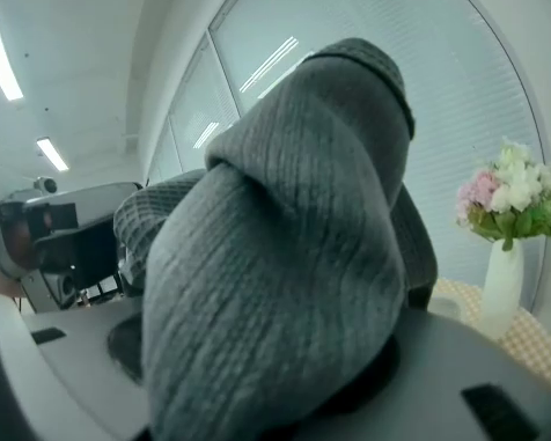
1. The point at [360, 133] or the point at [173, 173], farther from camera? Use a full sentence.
Between the point at [360, 133] and the point at [173, 173], the object deeper in the scene is the point at [173, 173].
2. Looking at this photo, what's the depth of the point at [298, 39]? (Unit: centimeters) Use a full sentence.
The point at [298, 39] lies at roughly 53.0 cm from the camera.
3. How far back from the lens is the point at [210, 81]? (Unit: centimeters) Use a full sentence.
The camera sees the point at [210, 81] at a depth of 94.3 cm.
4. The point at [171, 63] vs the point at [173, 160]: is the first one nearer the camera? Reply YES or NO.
YES
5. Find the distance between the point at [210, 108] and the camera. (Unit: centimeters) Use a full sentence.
In this image, the depth of the point at [210, 108] is roughly 102.8 cm.
